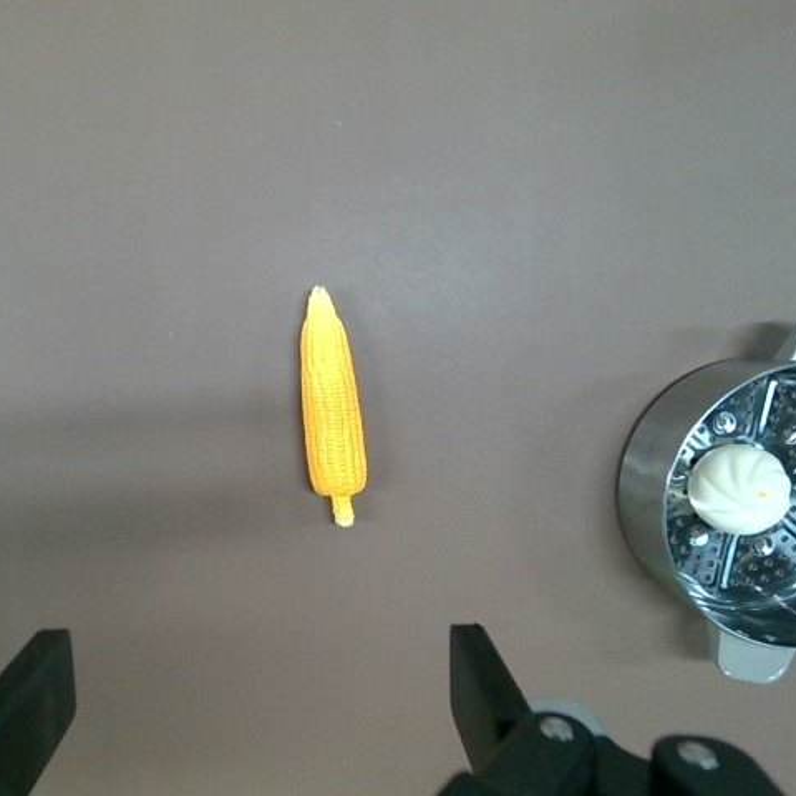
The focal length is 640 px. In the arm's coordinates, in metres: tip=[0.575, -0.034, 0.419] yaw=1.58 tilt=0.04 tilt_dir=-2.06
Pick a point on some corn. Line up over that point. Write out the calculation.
Corn: pixel (334, 407)
Going straight down, the gripper lands at: (303, 424)
Gap right in the image ~ 0.026 m
Gap up in the image ~ 0.017 m
Image right, in the arm's axes = (cos(yaw), sin(yaw)) = (cos(1.58), sin(1.58)) = (-0.009, 1.000)
Image up, in the arm's axes = (-sin(yaw), cos(yaw)) = (-1.000, -0.009)
Move = gap right * image right + gap up * image up = 0.026 * (-0.009, 1.000) + 0.017 * (-1.000, -0.009) = (-0.017, 0.026) m
Goal = tip + move = (0.575, -0.034) + (-0.017, 0.026) = (0.558, -0.008) m
Distance to move = sqrt((-0.017)**2 + 0.026**2) = 0.031 m
Lined up before the move (within 0.02 m)? 0.031 >= 0.02, so no
